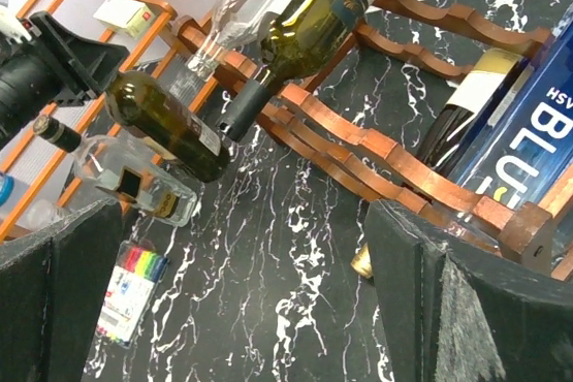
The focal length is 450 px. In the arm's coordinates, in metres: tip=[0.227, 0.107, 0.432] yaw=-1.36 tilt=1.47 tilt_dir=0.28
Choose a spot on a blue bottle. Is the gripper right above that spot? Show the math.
Blue bottle: pixel (572, 100)
Going straight down, the gripper lands at: (459, 365)
Error right in the image ≈ 0.152 m
Error up in the image ≈ 0.157 m
Image right, in the arm's axes = (cos(yaw), sin(yaw)) = (cos(-1.36), sin(-1.36)) = (0.209, -0.978)
Image up, in the arm's axes = (-sin(yaw), cos(yaw)) = (0.978, 0.209)
Move = error right * image right + error up * image up = 0.152 * (0.209, -0.978) + 0.157 * (0.978, 0.209) = (0.185, -0.116) m
Target = tip + move = (0.227, 0.107) + (0.185, -0.116) = (0.412, -0.009) m
Length of the move = sqrt(0.185^2 + (-0.116)^2) = 0.218 m
Lined up (within 0.02 m)? 0.218 >= 0.02, so no
